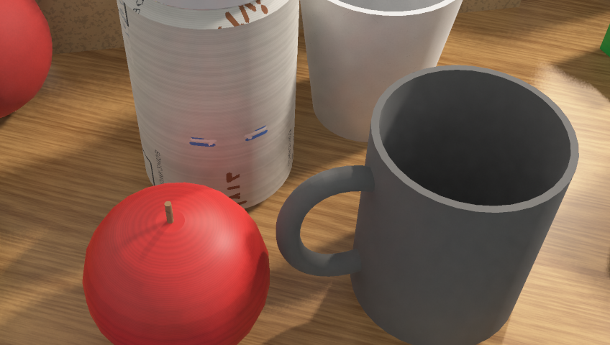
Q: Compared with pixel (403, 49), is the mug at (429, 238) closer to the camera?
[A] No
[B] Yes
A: B
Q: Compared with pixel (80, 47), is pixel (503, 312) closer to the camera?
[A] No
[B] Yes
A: B
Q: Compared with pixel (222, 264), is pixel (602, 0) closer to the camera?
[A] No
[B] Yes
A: A
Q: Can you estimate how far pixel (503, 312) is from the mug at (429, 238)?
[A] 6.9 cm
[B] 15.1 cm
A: A
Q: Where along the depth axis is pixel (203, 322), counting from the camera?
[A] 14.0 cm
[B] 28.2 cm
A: B
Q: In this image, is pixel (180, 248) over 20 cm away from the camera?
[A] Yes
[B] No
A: A
